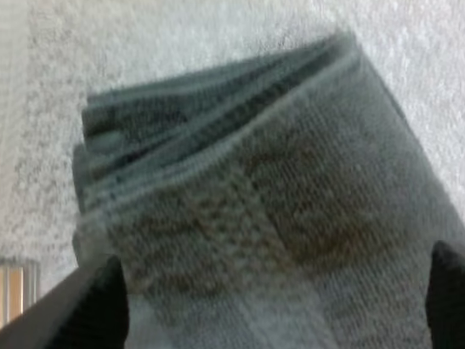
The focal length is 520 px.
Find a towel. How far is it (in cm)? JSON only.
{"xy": [279, 223], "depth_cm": 18.9}
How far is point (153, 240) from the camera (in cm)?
19.1
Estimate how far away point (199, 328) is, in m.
0.193
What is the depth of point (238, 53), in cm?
24.8
